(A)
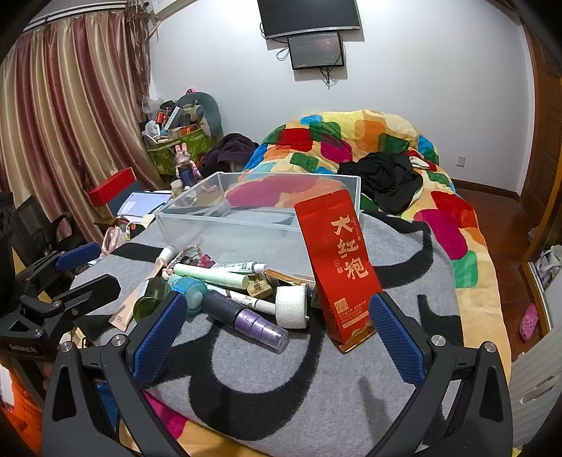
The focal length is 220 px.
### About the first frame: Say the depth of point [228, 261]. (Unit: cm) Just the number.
27.2

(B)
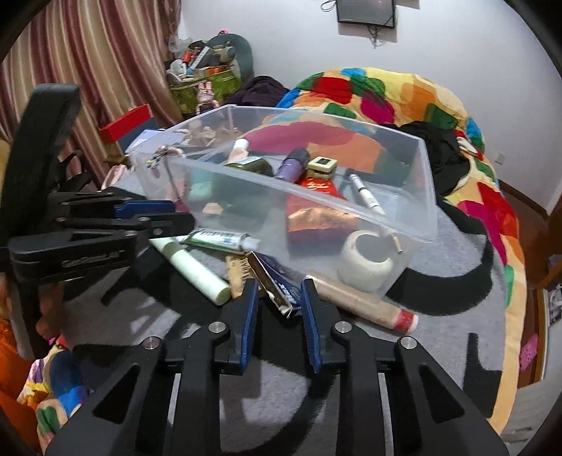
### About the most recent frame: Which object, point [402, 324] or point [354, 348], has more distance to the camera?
point [402, 324]

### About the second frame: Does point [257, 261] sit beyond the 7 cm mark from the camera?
yes

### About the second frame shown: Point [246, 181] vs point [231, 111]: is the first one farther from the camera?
no

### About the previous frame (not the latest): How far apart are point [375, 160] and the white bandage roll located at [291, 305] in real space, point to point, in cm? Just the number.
70.4

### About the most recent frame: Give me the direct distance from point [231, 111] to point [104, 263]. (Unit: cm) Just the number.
26.2

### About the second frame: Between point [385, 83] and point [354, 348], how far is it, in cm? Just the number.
87.5

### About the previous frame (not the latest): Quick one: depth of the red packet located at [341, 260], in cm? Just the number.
17.4

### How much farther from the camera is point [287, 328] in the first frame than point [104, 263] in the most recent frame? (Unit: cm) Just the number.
10.5

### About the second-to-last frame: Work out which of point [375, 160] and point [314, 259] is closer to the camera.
point [314, 259]

